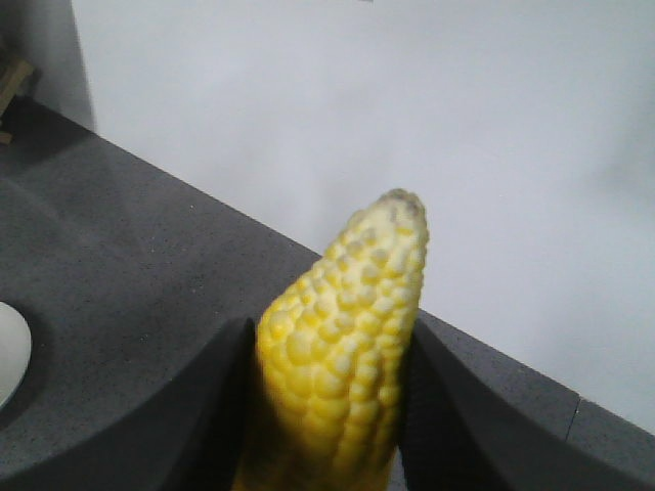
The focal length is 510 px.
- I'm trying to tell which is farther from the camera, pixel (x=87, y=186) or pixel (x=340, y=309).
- Pixel (x=87, y=186).
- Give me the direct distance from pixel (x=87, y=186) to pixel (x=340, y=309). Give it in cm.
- 82.0 centimeters.
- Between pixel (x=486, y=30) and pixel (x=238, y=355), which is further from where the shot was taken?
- Pixel (x=486, y=30).
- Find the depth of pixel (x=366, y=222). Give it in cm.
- 10.0 centimeters.
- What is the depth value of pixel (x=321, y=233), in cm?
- 70.2 centimeters.
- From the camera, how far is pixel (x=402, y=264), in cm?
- 9.6 centimeters.
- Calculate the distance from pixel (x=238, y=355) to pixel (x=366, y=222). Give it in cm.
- 3.6 centimeters.
